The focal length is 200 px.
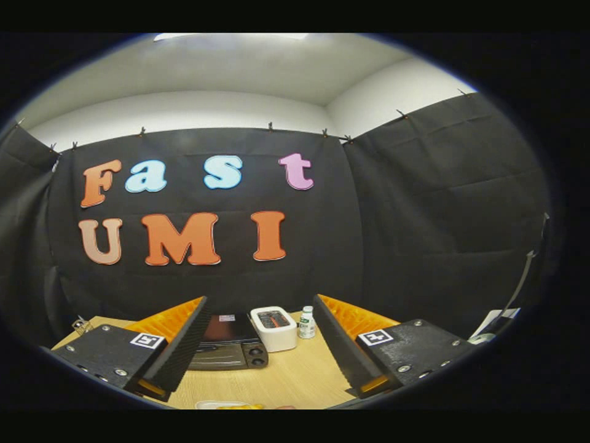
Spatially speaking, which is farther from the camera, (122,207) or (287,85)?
(287,85)

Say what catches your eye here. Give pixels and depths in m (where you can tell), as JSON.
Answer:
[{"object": "white box-shaped appliance", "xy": [274, 328]}, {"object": "small white bottle", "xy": [306, 323]}, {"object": "wooden table", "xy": [286, 378], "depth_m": 0.347}, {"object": "dark toaster oven", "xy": [230, 347], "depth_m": 0.413}]

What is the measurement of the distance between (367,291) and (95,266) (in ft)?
4.99

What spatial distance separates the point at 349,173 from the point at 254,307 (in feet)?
3.45

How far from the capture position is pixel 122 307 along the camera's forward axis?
2.123 ft

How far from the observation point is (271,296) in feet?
3.09

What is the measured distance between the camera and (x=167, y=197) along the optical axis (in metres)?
0.82

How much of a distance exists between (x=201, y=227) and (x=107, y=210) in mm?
543

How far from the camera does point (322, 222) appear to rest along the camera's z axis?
3.586 ft

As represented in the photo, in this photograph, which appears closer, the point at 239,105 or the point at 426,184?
the point at 426,184

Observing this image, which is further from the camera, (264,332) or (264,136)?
(264,136)

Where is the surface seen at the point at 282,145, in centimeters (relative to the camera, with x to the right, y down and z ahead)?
(-5.8, -50.4, 108.8)

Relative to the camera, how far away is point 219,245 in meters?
0.89

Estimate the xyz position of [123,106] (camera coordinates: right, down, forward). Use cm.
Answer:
(-164.1, -141.9, 112.4)

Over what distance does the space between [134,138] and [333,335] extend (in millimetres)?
1320

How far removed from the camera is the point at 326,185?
3.741 feet

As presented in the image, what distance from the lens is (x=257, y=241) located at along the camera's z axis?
955 mm

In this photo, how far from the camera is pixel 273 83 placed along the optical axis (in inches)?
66.72
